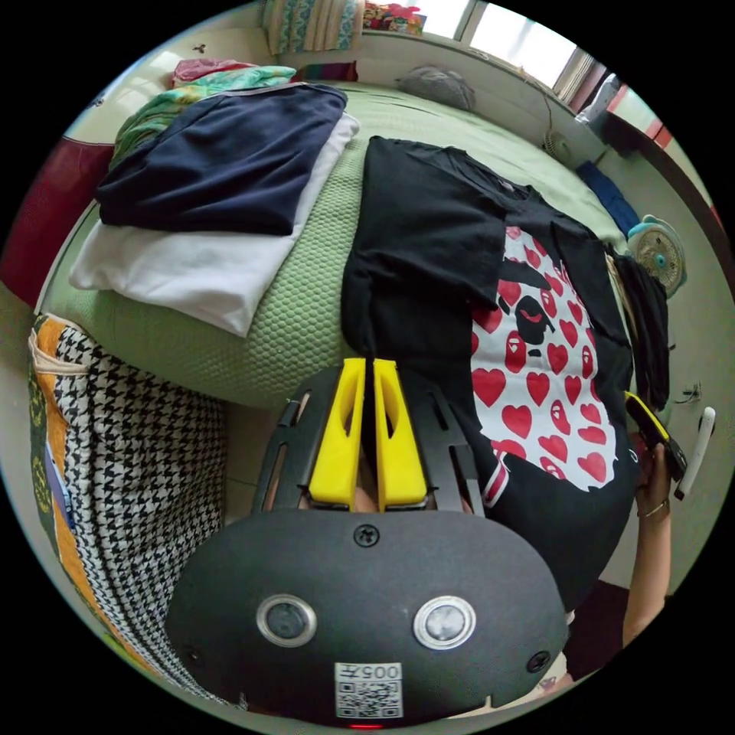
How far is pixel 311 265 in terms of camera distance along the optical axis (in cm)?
18.8

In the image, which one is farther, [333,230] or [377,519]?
[333,230]

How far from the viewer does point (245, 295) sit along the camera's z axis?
0.495 ft

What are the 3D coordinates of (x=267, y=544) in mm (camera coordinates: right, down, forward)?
(-28, 46, 42)

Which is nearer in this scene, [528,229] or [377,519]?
[377,519]

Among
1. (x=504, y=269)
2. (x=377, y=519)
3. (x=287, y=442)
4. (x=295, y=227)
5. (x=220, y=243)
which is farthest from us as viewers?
(x=504, y=269)

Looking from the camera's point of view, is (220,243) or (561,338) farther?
(561,338)

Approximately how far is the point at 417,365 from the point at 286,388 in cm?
12.5

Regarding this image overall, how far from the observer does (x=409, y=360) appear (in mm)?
190

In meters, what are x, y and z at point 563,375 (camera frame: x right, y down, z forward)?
(0.241, 0.005, 0.203)

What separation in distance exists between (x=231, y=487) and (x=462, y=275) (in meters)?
0.778

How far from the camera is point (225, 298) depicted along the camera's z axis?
0.147 meters

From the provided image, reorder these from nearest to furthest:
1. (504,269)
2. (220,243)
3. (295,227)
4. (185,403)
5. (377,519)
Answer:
(377,519)
(220,243)
(295,227)
(504,269)
(185,403)

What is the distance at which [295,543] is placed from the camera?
43 millimetres

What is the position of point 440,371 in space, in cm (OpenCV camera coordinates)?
(6.5, 0.0, 19.4)

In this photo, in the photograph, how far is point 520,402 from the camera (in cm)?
19.7

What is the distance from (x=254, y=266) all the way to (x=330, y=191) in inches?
5.61

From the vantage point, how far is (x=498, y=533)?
0.044 metres

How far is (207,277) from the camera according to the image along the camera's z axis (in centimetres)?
14.5

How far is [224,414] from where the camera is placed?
0.535 metres

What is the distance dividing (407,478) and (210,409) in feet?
1.847

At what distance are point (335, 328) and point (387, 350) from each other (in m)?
0.050

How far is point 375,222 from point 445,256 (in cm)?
8.3
